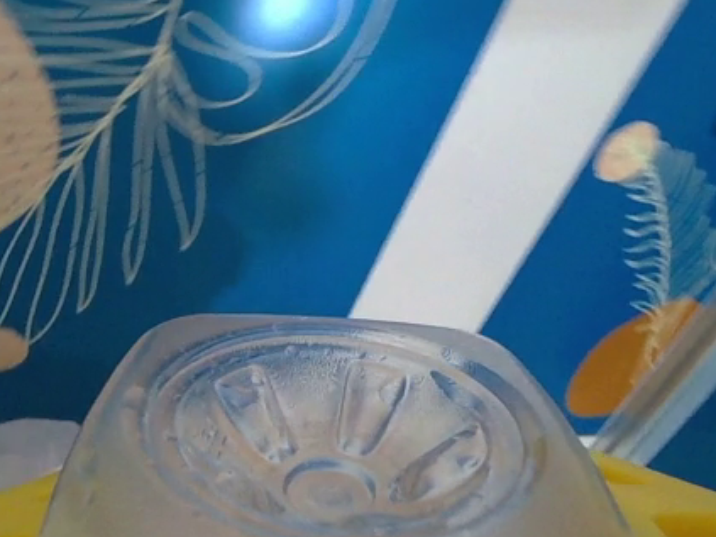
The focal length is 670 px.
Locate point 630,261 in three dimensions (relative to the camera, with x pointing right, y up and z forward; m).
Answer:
(0.227, 0.006, 0.568)

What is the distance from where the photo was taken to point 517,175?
18.08 inches

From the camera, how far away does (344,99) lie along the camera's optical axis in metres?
0.373

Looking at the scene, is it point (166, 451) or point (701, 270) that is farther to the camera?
point (701, 270)

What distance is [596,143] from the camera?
0.467 m

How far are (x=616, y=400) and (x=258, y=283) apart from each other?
1.480 ft

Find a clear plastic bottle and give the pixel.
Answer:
[337,461]

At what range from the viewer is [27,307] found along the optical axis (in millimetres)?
378

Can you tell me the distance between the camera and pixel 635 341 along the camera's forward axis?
0.651 meters

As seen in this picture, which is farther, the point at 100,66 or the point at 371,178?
the point at 371,178

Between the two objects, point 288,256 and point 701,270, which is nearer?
point 288,256

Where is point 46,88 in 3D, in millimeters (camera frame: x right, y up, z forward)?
(-150, 86, 307)

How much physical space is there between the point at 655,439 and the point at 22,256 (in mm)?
639

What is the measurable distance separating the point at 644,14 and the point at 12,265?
1.327 feet

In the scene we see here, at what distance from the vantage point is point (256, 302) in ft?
1.451

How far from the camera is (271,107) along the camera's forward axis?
0.359 m

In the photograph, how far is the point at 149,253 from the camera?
38.7 centimetres

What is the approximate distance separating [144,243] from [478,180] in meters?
0.219
